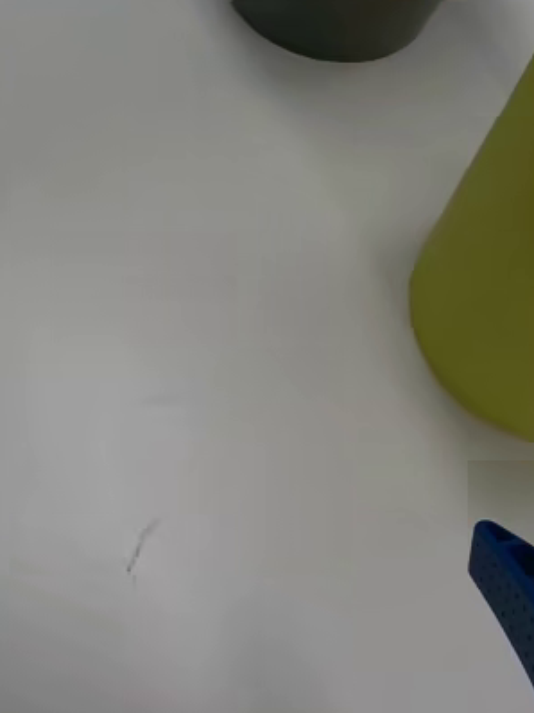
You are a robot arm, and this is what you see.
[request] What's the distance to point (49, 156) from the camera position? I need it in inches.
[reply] 16.0 in
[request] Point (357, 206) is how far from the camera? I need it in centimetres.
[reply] 44.1 cm
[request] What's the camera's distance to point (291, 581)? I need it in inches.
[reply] 13.8 in
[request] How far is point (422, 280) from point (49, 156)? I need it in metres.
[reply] 0.228 m
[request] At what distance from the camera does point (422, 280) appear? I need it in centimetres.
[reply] 40.5 cm
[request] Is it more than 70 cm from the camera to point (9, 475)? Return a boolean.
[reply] False
